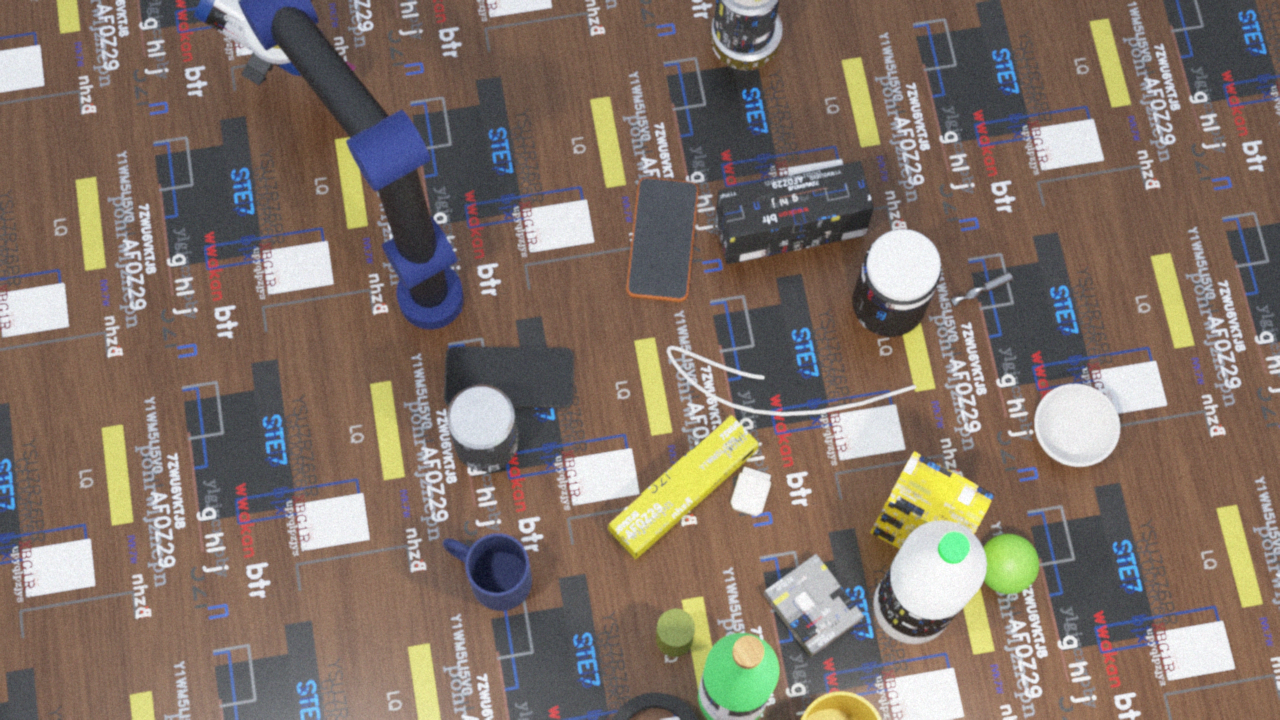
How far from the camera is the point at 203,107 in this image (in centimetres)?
256.3

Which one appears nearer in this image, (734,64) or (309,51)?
(309,51)

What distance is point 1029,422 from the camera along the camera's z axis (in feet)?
8.067

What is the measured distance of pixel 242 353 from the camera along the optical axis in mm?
2473

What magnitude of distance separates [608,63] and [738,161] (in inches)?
7.94

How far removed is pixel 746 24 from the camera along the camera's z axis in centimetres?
247.5

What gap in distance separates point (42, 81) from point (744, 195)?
0.864 metres

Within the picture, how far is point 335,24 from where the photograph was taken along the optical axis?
2.598 meters

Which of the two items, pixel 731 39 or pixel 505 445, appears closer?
pixel 505 445

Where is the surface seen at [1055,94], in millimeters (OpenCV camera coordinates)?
(503, -322, 2581)

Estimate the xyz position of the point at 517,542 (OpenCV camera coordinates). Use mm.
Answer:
(-133, 199, 2319)

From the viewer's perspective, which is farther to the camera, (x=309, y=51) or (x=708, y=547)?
(x=708, y=547)

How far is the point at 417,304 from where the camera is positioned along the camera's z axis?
2.456m

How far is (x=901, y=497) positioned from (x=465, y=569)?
50.2 centimetres

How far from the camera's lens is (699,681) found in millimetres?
2366

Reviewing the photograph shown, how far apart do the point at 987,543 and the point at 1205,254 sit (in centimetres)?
45.8

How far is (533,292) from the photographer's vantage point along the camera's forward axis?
2.499 meters
